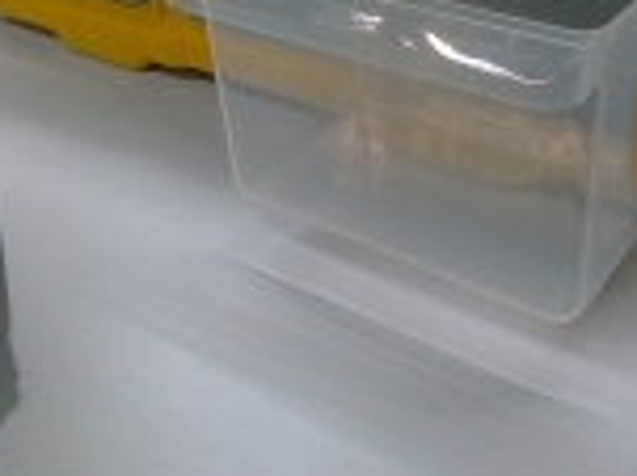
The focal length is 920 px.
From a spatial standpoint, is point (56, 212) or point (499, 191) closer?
point (499, 191)

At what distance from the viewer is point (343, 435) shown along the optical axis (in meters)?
0.234

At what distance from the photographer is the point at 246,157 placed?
0.891 feet

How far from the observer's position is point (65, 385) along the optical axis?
25.8 cm

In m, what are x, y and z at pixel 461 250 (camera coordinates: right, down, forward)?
(0.037, 0.003, 0.233)

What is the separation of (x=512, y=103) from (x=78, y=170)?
21.1 cm

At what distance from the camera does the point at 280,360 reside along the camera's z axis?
10.17 inches

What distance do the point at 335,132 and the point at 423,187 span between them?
30mm

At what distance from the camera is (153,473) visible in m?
0.230

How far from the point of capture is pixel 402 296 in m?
0.276

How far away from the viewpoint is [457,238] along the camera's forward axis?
0.231 meters

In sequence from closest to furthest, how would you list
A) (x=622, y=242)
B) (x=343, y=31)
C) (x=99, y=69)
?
(x=343, y=31) → (x=622, y=242) → (x=99, y=69)

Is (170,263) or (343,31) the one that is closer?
(343,31)

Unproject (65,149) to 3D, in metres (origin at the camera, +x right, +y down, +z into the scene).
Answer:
(-0.098, -0.035, 0.363)

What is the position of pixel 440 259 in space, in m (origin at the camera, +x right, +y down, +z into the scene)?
(0.032, 0.005, 0.238)

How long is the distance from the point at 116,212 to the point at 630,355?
177 millimetres

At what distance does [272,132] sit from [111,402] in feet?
0.278

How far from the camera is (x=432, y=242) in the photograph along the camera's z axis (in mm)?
237

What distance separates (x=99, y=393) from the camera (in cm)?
25.4

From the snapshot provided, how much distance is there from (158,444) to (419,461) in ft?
0.217

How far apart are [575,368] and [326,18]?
0.114 m

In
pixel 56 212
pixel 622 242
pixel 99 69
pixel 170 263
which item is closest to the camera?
pixel 622 242

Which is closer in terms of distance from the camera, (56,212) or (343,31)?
(343,31)
